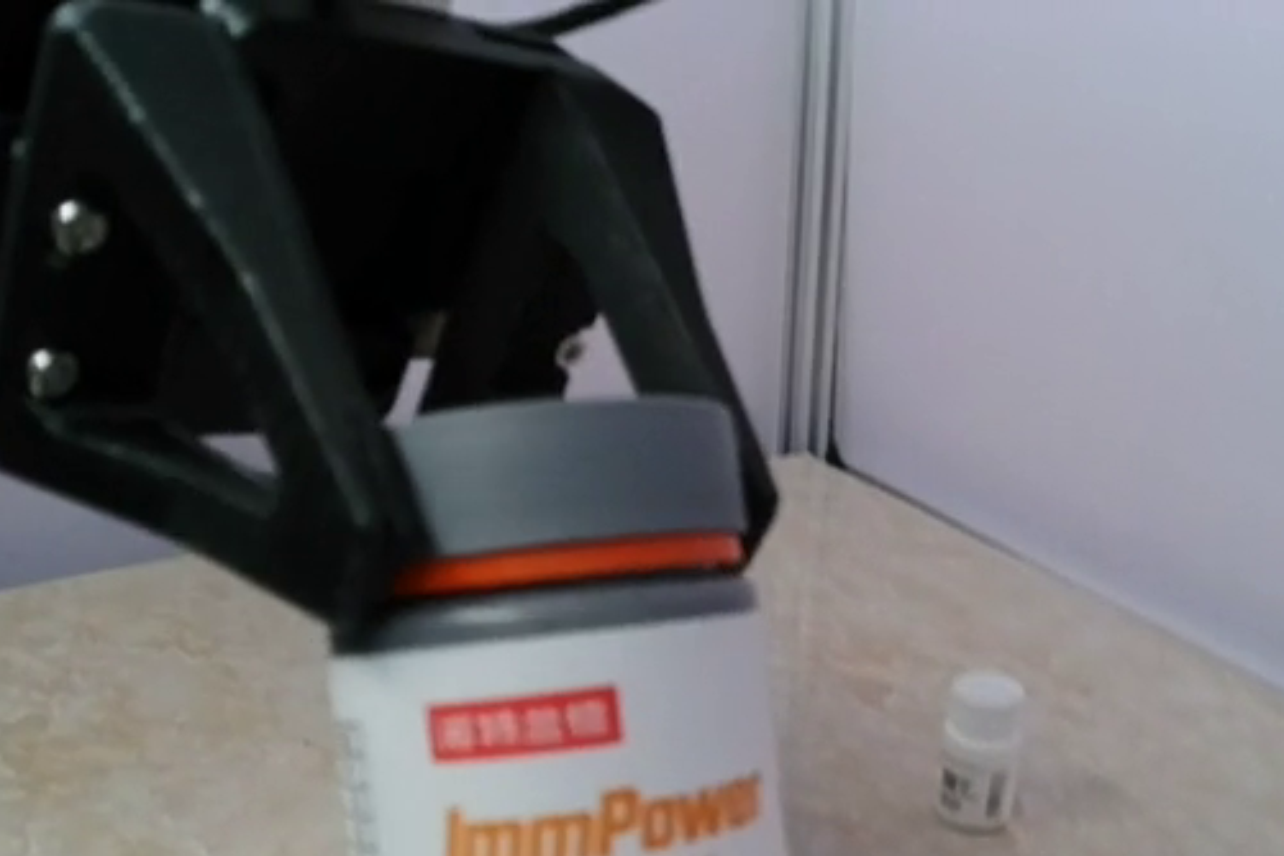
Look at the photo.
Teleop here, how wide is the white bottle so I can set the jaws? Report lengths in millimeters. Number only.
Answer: 30
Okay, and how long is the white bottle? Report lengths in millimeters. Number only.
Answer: 65
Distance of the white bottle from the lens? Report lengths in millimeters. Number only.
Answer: 511
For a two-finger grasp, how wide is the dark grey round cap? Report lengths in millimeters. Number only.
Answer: 15
